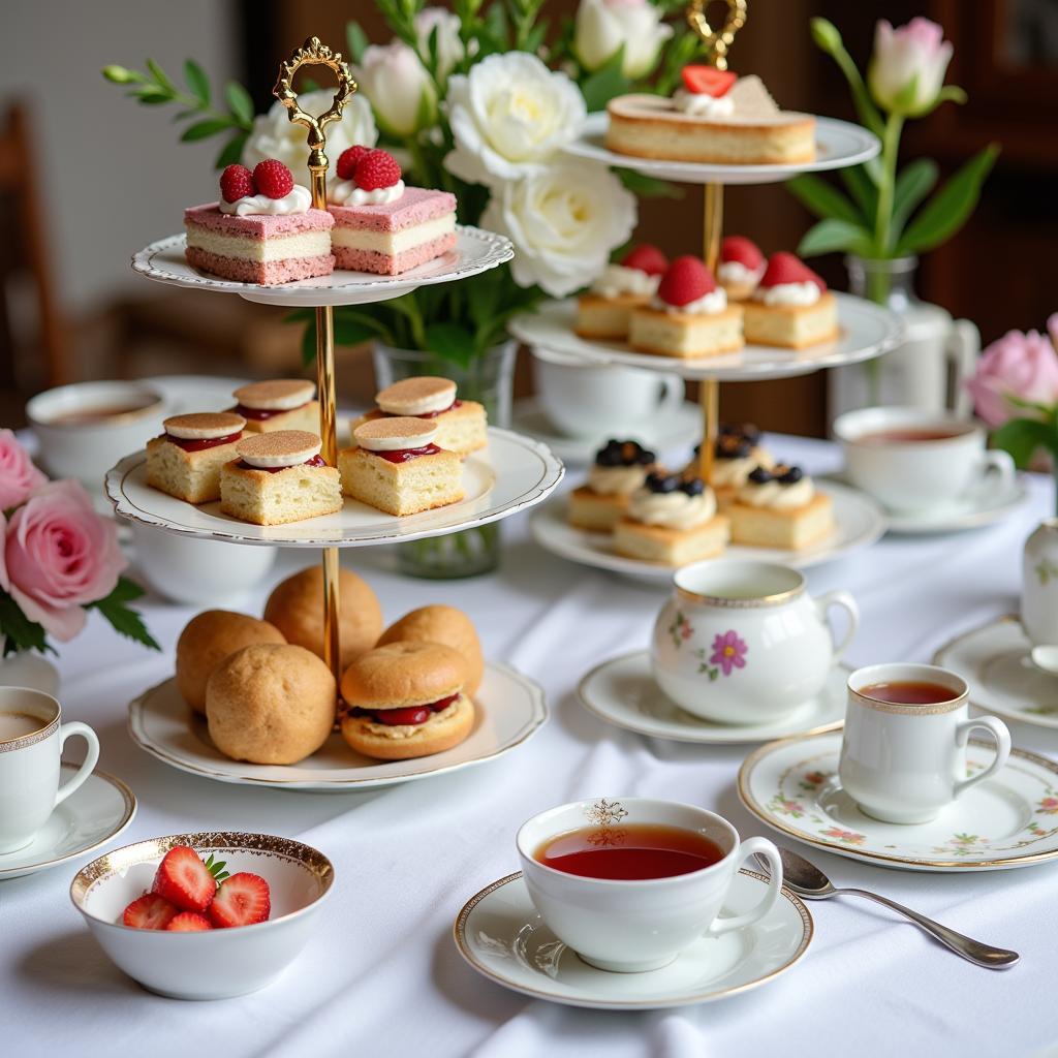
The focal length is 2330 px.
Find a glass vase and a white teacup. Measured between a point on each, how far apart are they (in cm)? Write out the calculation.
Glass vase: pixel (496, 403), depth: about 146.4 cm
White teacup: pixel (640, 904), depth: about 94.2 cm
Offset across the image: about 23.9 cm
Depth offset = 146.4 - 94.2 = 52.2 cm
Total distance = sqrt(offset across the image^2 + depth offset^2) = sqrt(23.9^2 + 52.2^2) = 57.4 cm
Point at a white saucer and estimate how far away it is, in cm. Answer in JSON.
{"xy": [336, 759], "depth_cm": 115.8}
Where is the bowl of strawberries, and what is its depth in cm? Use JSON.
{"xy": [204, 909], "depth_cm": 97.9}
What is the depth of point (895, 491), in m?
1.512
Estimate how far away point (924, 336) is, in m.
1.617
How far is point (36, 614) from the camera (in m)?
1.191
